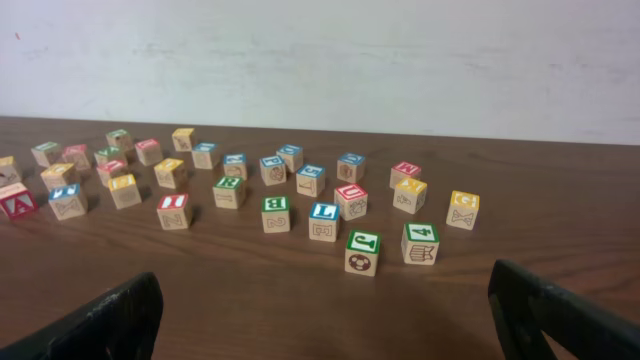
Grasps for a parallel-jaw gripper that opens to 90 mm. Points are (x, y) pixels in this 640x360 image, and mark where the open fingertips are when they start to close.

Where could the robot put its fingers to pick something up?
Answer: [[438, 209], [484, 222]]

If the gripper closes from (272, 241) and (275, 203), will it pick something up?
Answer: Yes

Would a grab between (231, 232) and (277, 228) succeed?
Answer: No

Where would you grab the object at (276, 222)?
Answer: [[254, 222], [298, 219]]

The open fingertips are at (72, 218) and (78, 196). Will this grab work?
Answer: Yes

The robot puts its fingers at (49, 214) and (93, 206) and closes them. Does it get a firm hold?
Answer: Yes

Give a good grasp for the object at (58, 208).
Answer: [[47, 213], [97, 201]]

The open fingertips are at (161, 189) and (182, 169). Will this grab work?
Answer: Yes

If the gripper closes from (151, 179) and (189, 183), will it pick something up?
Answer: Yes

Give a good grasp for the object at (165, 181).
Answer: [[155, 193], [187, 166]]

